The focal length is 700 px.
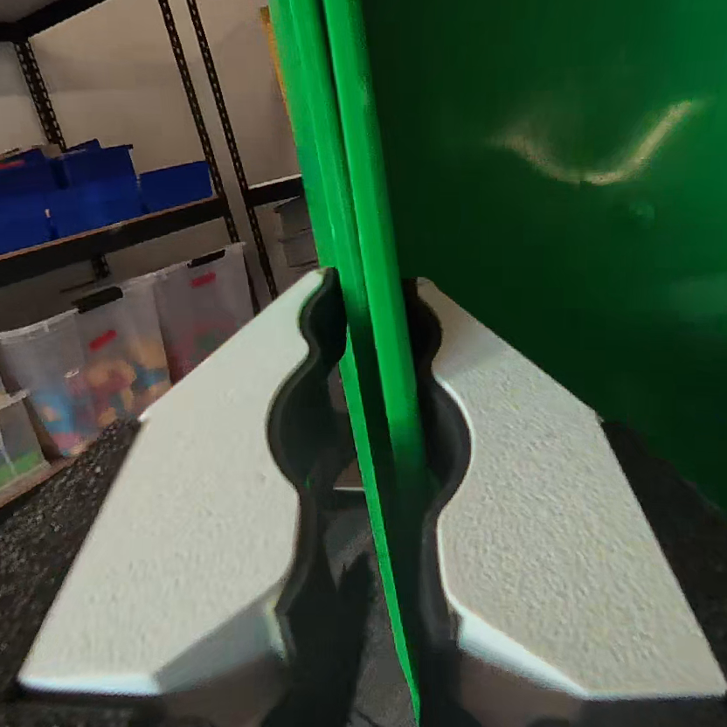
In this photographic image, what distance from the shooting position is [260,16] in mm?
2676

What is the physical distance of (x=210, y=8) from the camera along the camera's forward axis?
2781mm

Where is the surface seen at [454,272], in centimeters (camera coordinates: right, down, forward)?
(2.5, -2.6, 19.2)

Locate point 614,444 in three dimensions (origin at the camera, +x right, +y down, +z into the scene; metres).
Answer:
(0.033, 0.010, 0.092)

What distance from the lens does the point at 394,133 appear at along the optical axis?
0.183 meters

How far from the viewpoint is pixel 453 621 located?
0.232 feet

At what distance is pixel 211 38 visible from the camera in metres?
2.819

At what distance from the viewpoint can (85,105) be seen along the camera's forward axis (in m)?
2.423

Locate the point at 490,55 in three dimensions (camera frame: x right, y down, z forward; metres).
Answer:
(0.034, -0.083, 0.188)

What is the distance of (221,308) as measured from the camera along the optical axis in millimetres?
2015

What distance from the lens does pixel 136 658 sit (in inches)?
2.60

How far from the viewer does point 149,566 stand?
0.246ft
